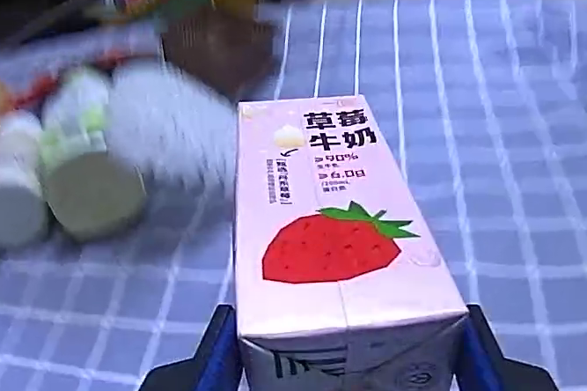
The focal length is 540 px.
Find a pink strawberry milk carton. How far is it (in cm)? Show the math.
Position in the image: (339, 254)
Opposite edges: (235, 271), (439, 254)
Size in pixels = √((439 - 235)² + (271 - 254)²) = 205 px
True size ≈ 4.3 cm
Distance from the camera = focal length × true size / size in pixels = 540 × 4.3 / 205 = 11.3 cm
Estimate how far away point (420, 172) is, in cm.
27.1
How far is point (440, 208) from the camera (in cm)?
24.8
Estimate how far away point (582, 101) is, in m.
0.301
